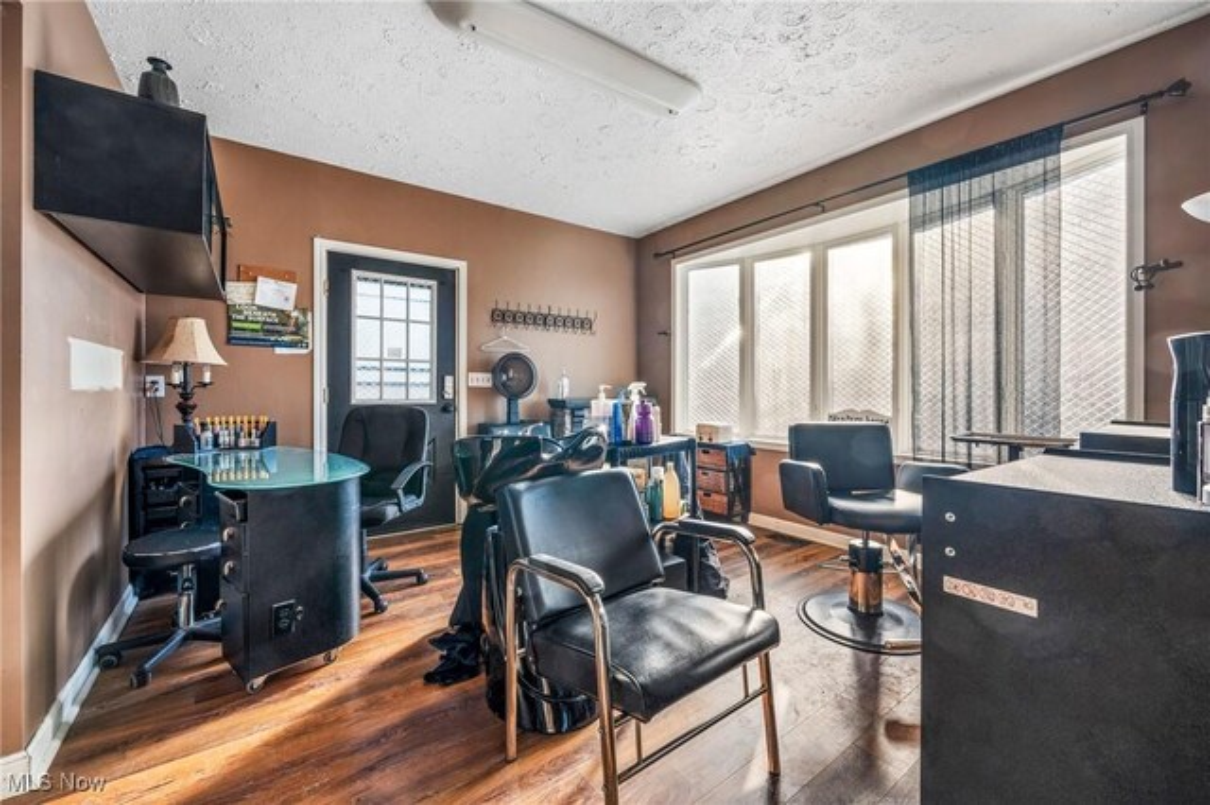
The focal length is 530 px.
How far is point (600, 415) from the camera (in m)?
2.336
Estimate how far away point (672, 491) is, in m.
2.158
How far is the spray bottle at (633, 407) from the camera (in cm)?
225.6
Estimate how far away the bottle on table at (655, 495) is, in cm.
213.7
